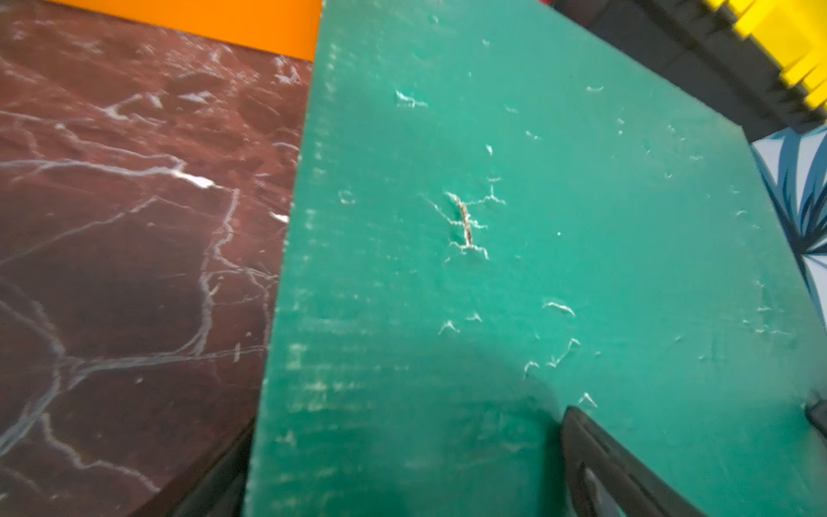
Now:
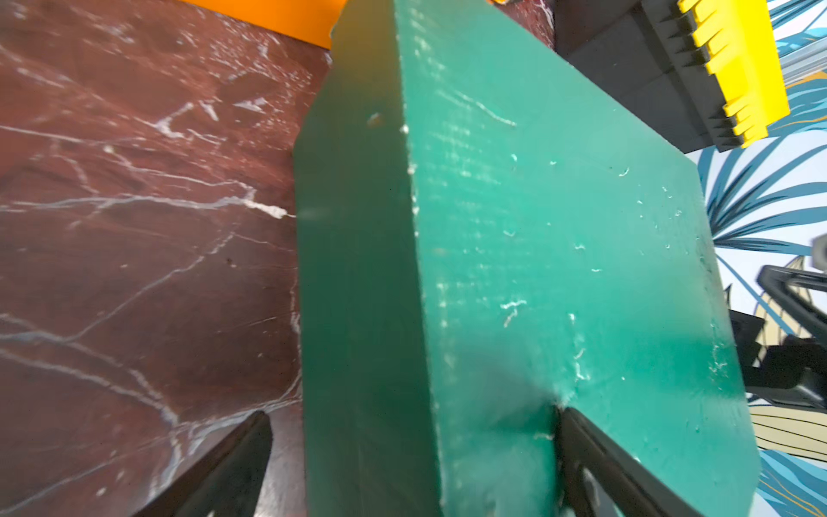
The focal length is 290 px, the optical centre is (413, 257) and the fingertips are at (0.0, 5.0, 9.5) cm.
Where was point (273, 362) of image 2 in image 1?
[173, 316]
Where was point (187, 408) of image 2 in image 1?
[76, 344]
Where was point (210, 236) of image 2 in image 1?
[134, 197]
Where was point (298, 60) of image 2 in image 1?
[247, 63]
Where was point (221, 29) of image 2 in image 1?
[178, 41]
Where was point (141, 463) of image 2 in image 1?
[20, 387]
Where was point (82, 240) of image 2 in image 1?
[20, 191]
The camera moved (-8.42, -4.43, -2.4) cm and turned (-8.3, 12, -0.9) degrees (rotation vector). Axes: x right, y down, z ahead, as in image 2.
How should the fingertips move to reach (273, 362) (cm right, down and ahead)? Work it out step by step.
In image 1: (173, 316)
Lens distortion: small
Without the rotation = (173, 316) rotated by (8.3, -12, 0.9) degrees = (53, 277)
Disparity in x = 53 - 273 = -220 px
Pixels from centre = 53 - 413 = -360 px
Depth = (focal length × move right - pixels from centre × move ahead) / disparity = (290 × (-8.42) - (-360) × (-2.4)) / (-220) = (-2441.8 - 864) / (-220) = -3305.8 / (-220) = 15.0 cm
Right of the camera ≈ -7.2 cm
Down from the camera ≈ 5.1 cm
From the fingertips = (right, down, depth) - fingertips = (-7.2, 5.1, 15.0) - (0.0, 5.0, 9.5) = (-7.2, 0.1, 5.5) cm
Would the fingertips close on that exact spot? no
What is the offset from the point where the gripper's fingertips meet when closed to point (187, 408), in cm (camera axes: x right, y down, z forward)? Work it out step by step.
In image 1: (76, 344)
Lens distortion: small
Without the rotation = (76, 344) rotated by (8.3, -12, 0.9) degrees = (-97, 314)
Disparity in x = -97 - 187 = -284 px
Pixels from centre = -97 - 413 = -510 px
Depth = (focal length × move right - pixels from centre × move ahead) / disparity = (290 × (-8.42) - (-510) × (-2.4)) / (-284) = (-2441.8 - 1224) / (-284) = -3665.8 / (-284) = 12.9 cm
Right of the camera ≈ -10.1 cm
Down from the camera ≈ 6.3 cm
From the fingertips = (right, down, depth) - fingertips = (-10.1, 6.3, 12.9) - (0.0, 5.0, 9.5) = (-10.1, 1.3, 3.4) cm
Would the fingertips close on that exact spot? no
